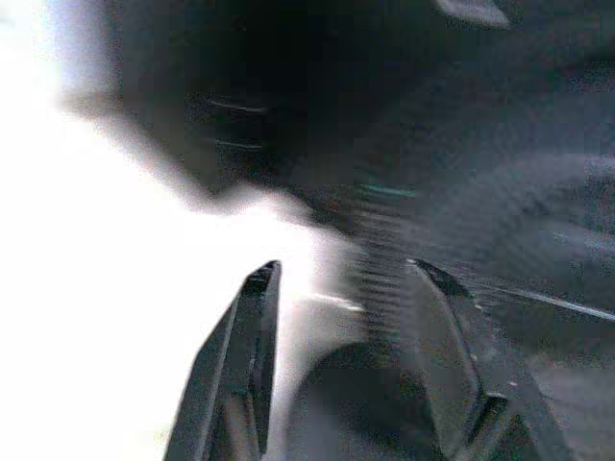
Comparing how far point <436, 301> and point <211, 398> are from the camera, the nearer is point <211, 398>.
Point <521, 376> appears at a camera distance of seven centimetres.
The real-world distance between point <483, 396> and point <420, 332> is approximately three centimetres.
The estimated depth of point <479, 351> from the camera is eight centimetres.
